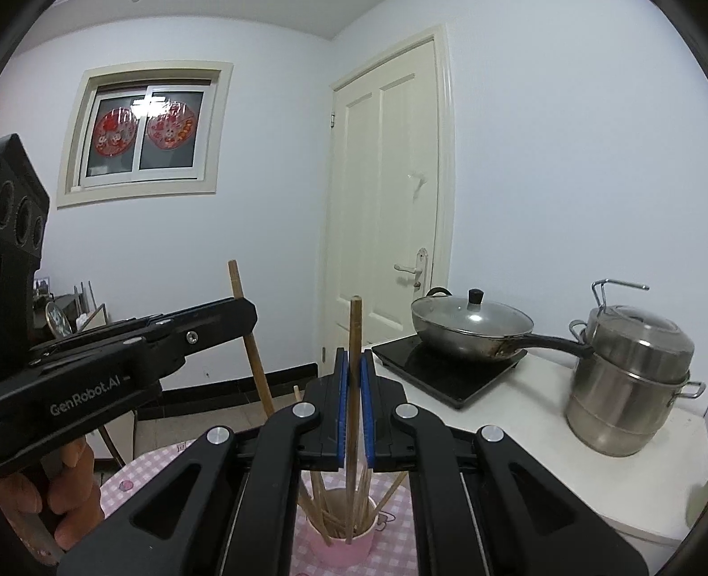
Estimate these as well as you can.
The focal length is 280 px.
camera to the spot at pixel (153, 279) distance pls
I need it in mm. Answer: 1230 millimeters.
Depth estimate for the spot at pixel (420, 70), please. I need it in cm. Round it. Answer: 92 centimeters.
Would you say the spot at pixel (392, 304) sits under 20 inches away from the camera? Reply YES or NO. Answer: NO.
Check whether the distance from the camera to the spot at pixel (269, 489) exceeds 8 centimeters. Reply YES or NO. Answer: NO.
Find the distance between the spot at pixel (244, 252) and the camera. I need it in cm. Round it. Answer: 150 centimeters.
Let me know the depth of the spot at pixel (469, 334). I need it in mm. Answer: 514 millimeters.
